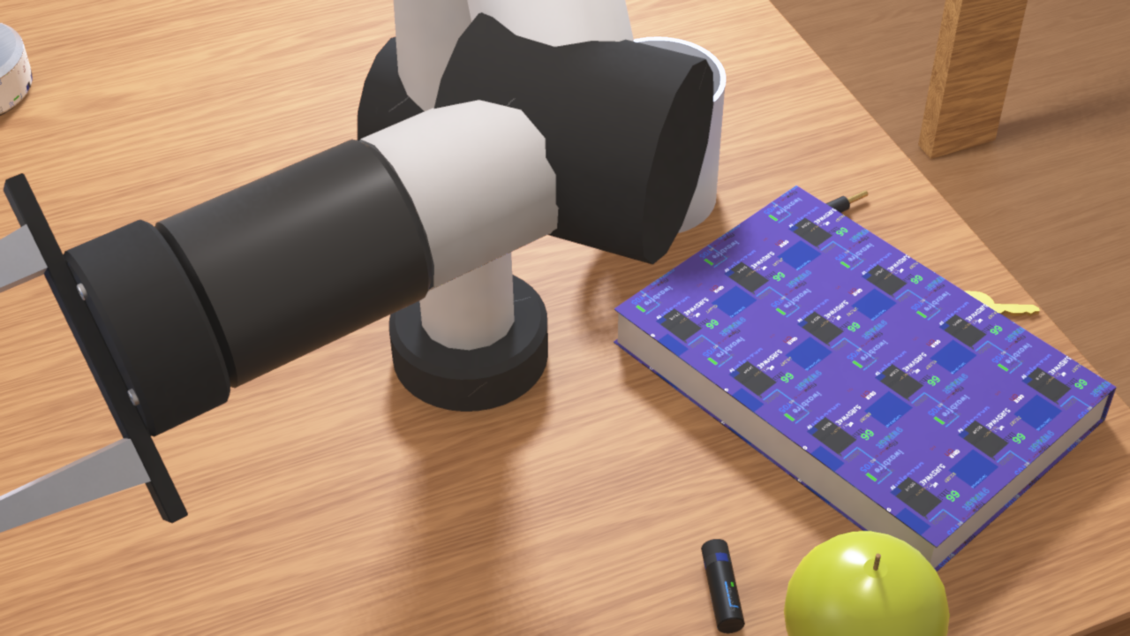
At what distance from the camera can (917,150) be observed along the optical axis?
8.431 ft

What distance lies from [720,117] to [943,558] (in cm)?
30.8

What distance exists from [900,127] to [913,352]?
1.74m

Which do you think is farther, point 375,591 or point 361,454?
point 361,454

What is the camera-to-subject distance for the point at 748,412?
0.91 meters

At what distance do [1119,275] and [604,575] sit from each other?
1714 millimetres

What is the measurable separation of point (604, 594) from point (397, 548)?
11.4cm

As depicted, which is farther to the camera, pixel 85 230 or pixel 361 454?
pixel 85 230

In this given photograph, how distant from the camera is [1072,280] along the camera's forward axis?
2.36 m

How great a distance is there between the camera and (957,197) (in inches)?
98.08

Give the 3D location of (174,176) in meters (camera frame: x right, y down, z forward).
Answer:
(-0.259, -0.094, 1.086)

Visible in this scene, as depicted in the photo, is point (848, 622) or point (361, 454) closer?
point (848, 622)

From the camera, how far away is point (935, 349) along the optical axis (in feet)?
3.06

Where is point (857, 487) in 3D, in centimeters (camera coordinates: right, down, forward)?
(15.4, 8.9, 86.1)

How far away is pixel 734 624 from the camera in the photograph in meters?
0.83

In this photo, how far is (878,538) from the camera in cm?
79.0

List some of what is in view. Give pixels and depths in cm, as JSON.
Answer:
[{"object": "book", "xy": [863, 374], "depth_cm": 91.8}]

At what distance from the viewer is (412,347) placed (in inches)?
36.45
